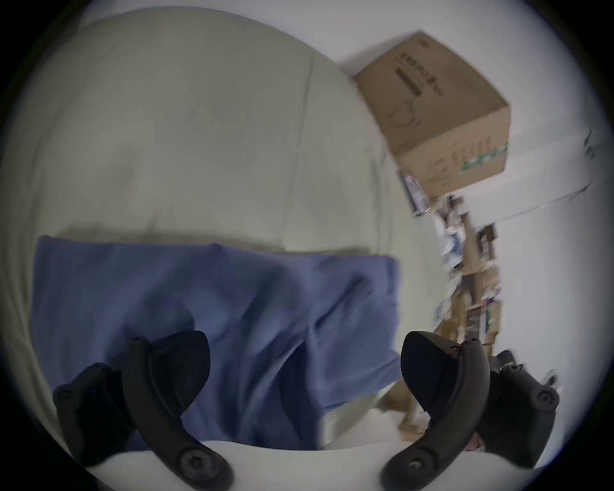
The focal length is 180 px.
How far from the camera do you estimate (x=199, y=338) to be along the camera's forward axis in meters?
0.07

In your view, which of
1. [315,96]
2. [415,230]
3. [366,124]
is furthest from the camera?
[415,230]

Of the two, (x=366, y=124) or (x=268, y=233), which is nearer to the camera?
(x=268, y=233)

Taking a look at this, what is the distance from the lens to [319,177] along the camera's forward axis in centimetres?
22.7

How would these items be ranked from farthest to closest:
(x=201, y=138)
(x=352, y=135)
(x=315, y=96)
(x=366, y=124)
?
(x=366, y=124) > (x=352, y=135) > (x=315, y=96) > (x=201, y=138)

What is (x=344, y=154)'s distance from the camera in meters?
0.29

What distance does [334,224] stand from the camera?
0.23m

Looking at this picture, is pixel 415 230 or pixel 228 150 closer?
pixel 228 150

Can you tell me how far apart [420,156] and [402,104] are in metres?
0.22

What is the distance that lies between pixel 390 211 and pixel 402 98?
52.4 cm

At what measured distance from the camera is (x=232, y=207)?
0.14 meters

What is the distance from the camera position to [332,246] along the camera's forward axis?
218 millimetres

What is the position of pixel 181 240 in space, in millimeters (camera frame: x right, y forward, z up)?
(-91, 112, 4)

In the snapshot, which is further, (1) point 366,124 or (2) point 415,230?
(2) point 415,230

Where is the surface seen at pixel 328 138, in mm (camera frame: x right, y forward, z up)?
(36, 267, 179)

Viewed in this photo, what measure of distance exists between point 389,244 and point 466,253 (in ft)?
4.46

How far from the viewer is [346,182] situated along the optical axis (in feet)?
0.89

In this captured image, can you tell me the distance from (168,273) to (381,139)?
634 millimetres

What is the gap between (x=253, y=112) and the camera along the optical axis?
0.18m

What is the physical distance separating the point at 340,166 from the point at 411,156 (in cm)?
43.2

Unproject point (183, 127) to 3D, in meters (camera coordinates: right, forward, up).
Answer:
(-0.116, 0.120, 0.112)

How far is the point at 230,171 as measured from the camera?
0.15m

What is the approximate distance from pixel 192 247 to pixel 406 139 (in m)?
0.67
